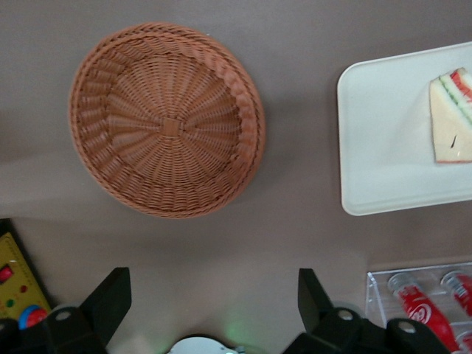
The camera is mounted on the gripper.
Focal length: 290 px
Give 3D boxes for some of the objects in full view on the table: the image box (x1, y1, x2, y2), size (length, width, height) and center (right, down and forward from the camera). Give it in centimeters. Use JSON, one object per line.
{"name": "brown wicker basket", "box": [69, 23, 265, 218], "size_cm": [28.1, 28.1, 6.0], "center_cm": [-10.3, -7.6, 45.0]}

